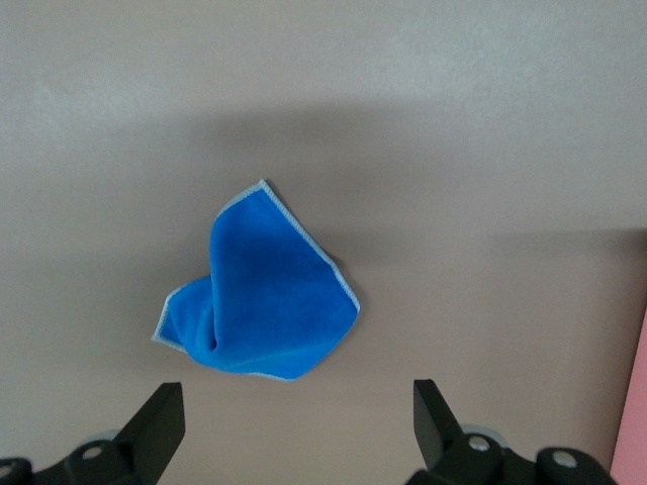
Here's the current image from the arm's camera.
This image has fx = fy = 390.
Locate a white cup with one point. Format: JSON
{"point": null}
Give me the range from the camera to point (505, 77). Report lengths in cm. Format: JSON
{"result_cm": 29.2}
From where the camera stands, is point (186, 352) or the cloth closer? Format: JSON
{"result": "cloth"}
